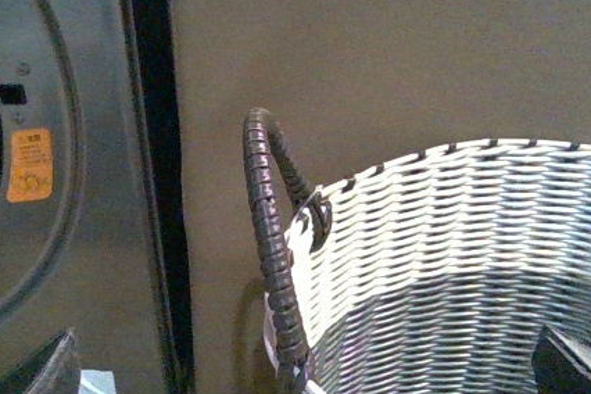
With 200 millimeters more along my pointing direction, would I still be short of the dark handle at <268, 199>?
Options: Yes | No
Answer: No
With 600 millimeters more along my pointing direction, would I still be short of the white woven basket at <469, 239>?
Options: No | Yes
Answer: No
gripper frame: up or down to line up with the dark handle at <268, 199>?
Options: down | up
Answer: down
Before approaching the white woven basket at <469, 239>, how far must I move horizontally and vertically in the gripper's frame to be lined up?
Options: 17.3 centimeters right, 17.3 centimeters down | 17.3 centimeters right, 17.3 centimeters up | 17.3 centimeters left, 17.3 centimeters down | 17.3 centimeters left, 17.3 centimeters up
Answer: 17.3 centimeters right, 17.3 centimeters down
